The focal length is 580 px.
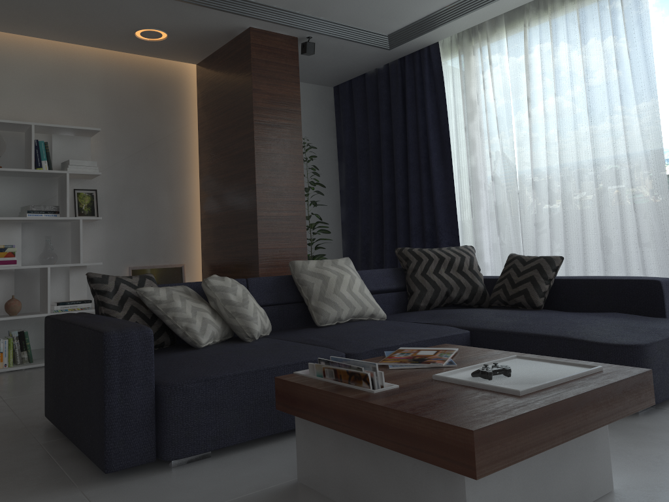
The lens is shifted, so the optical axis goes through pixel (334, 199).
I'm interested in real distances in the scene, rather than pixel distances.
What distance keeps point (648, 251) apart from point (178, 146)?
12.9 ft

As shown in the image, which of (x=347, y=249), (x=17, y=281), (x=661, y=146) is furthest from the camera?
(x=347, y=249)

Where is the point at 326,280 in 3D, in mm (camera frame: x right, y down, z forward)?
(-44, 471, 3346)

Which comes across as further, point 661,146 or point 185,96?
point 185,96

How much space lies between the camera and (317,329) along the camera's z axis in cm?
313

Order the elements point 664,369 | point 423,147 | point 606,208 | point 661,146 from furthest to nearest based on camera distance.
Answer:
1. point 423,147
2. point 606,208
3. point 661,146
4. point 664,369

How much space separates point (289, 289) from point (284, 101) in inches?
73.4

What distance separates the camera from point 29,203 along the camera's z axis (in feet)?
15.0

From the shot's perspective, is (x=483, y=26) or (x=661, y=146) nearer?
(x=661, y=146)

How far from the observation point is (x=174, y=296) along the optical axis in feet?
8.92

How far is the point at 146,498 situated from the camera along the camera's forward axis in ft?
5.84

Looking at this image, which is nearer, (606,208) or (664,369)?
(664,369)

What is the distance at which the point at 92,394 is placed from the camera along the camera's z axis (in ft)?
6.73

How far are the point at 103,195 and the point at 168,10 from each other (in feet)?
5.51

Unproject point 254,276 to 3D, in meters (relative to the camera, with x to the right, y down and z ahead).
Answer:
(-0.62, 0.59, 4.47)

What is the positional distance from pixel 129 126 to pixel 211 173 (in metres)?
0.83

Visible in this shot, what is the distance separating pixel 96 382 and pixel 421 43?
160 inches

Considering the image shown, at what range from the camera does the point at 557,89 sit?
4262mm

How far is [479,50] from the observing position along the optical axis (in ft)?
16.1

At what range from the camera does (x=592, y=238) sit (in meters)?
4.10

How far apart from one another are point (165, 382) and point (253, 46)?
314 centimetres

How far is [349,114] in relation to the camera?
6.17 meters

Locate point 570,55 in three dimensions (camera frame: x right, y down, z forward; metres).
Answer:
(1.72, -1.05, 4.22)
